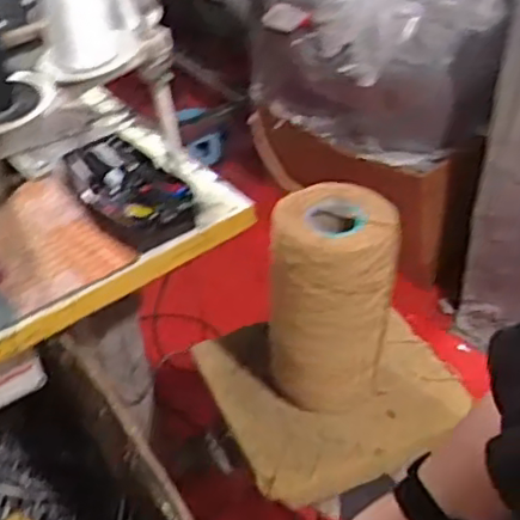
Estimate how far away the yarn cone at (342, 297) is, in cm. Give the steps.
Endpoints: (336, 182), (333, 410)
Actual size ≈ 30.2 cm
Apparent size = √((336 - 333)² + (410 - 182)²) = 228 px
Focal length ≈ 770 px
Distance from the camera = focal length × actual size / apparent size = 770 × 30.2 / 228 = 102.0 cm
